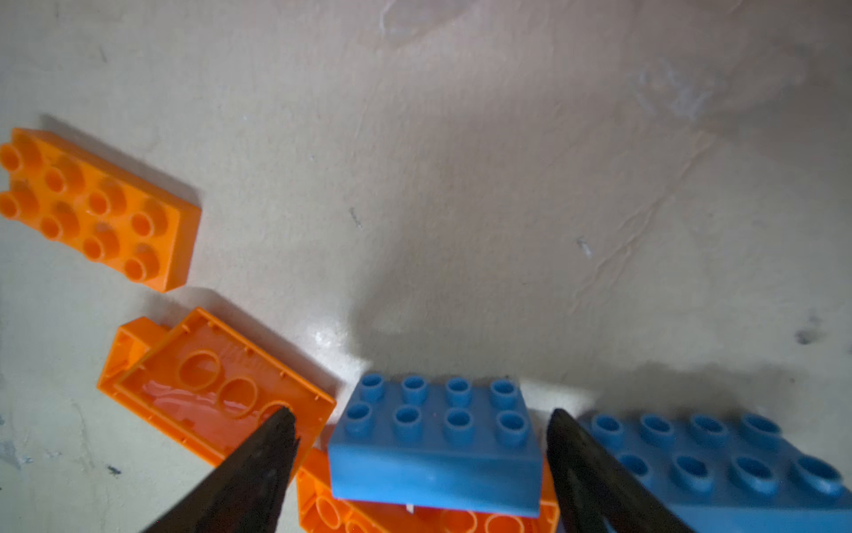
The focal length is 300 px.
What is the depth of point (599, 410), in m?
0.113
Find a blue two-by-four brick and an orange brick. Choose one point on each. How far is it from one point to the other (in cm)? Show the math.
Blue two-by-four brick: pixel (430, 445), depth ≈ 9.1 cm
Orange brick: pixel (93, 208), depth ≈ 10.2 cm
Difference across the image ≈ 13.4 cm
Depth difference = 10.2 - 9.1 = 1.1 cm
Straight-line distance = sqrt(difference across the image^2 + depth difference^2) = sqrt(13.4^2 + 1.1^2) = 13.4 cm
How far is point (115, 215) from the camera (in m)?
0.104
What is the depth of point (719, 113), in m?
0.087
